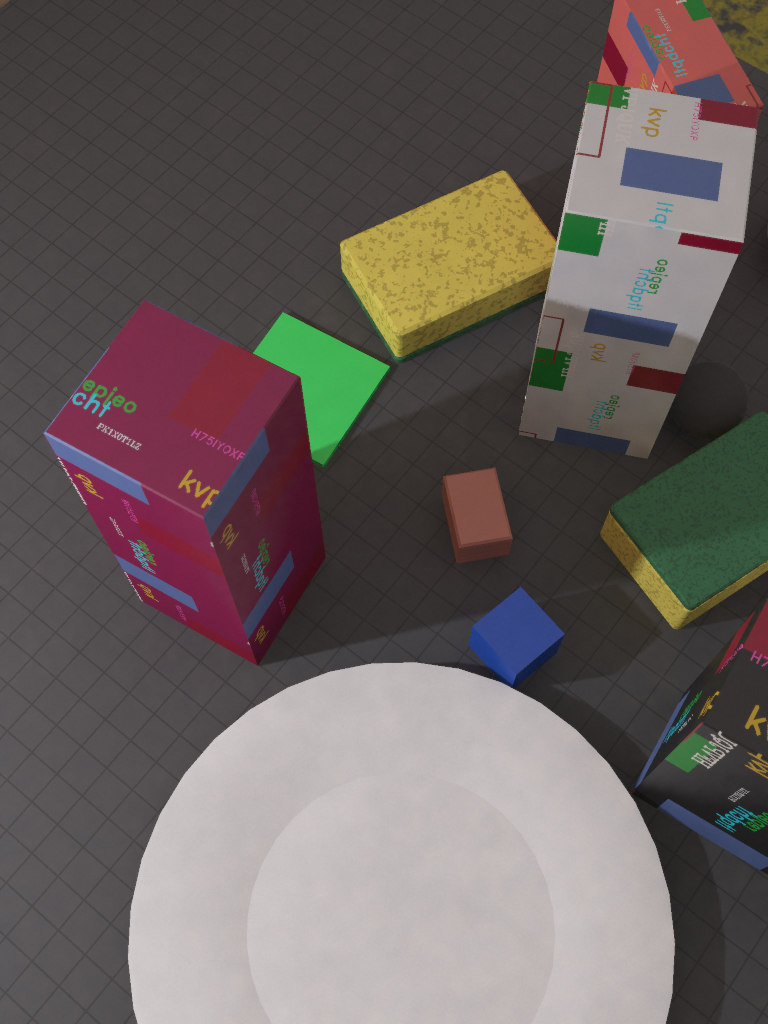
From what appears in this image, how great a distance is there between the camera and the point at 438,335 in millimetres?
690

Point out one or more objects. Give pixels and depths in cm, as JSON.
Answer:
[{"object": "sponge", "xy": [449, 265], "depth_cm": 68.5}, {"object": "block", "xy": [515, 638], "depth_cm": 59.7}]

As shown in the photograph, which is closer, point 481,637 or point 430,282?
point 481,637

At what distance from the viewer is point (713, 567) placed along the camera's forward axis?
0.605 m

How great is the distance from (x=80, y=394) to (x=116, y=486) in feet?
0.126

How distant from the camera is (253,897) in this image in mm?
576

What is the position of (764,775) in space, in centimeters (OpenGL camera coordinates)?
(15.0, -10.4, -47.0)

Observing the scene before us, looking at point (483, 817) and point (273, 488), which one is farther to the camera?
point (483, 817)

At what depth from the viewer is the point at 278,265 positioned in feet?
2.381

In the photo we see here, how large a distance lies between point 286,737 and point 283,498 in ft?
0.456

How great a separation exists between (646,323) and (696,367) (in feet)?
0.366

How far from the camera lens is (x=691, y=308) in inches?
21.07

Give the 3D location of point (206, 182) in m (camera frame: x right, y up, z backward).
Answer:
(-0.111, 0.207, -0.751)

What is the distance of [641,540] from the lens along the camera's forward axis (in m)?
0.612

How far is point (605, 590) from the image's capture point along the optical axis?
64.1 centimetres

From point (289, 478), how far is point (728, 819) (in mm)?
252

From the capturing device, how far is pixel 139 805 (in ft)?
1.960

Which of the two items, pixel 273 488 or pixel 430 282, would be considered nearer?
pixel 273 488
